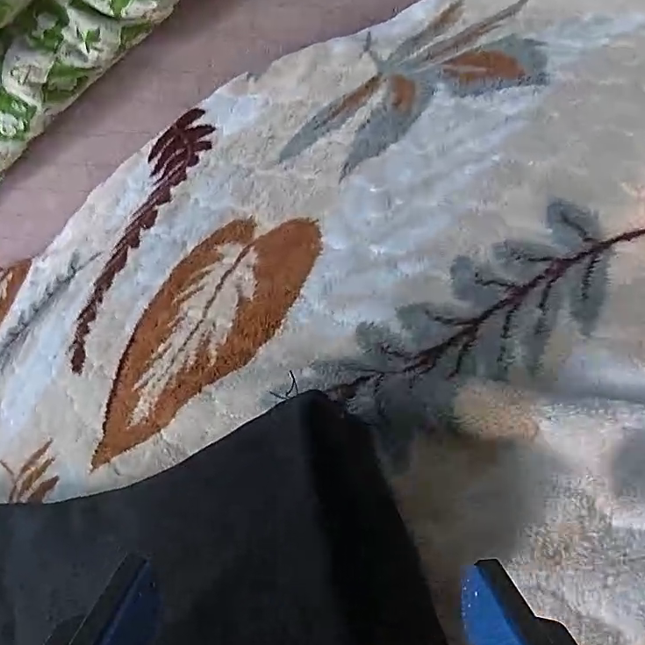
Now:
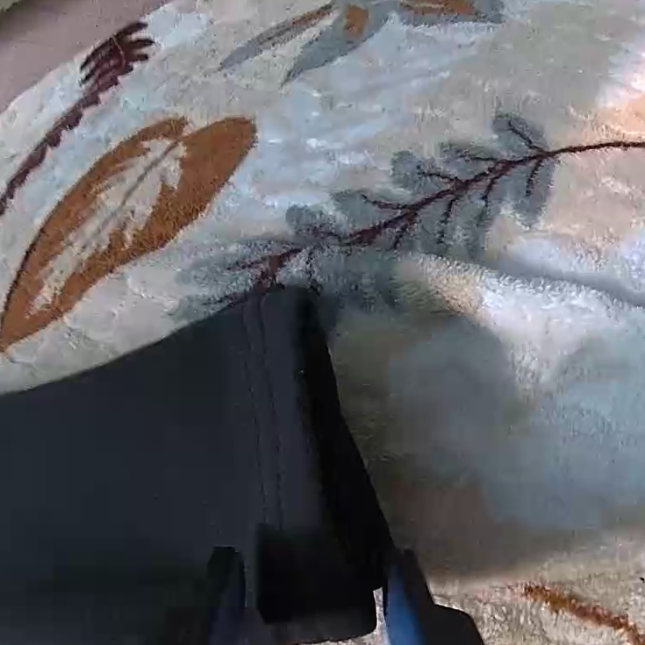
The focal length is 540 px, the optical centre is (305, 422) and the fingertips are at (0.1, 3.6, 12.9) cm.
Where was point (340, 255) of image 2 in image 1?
[406, 383]
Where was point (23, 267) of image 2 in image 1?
[118, 376]
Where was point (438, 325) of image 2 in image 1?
[497, 453]
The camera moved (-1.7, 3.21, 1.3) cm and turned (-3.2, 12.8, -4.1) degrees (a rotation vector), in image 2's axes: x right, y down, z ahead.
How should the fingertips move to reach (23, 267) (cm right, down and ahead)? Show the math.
Same point in image 1: (118, 376)
Lens distortion: too large to triangulate
Depth ≈ 25.9 cm
Right of the camera ≈ -15.5 cm
Down from the camera ≈ -8.5 cm
From the fingertips = (right, down, depth) - fingertips = (-15.5, -8.5, 25.9) - (0.1, 3.6, 12.9) = (-15.6, -12.1, 13.0) cm
Would closing now pinch that exact spot? no
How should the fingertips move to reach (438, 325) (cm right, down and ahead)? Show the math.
Same point in image 1: (497, 453)
Lens distortion: small
Without the rotation = (497, 453) rotated by (3.2, -12.8, 4.1) degrees = (367, 431)
Parallax in y = 431 - 325 = 106 px
Pixels from centre = 431 - 422 = 9 px
Depth = (focal length · move down - pixels from centre · move ahead) / parallax = (540 · 3.21 - 9 · 1.3) / 106 = (1733.4 - 11.7) / 106 = 1721.7 / 106 = 16.2 cm
Right of the camera = (x - centre x) · depth / focal length = (438 - 305) · 16.2 / 540 = 4.0 cm
Down from the camera = (y - centre y) · depth / focal length = (325 - 422) · 16.2 / 540 = -2.9 cm
From the fingertips = (right, down, depth) - fingertips = (4.0, -2.9, 16.2) - (0.1, 3.6, 12.9) = (3.9, -6.5, 3.3) cm
Would closing now pinch that exact spot? no
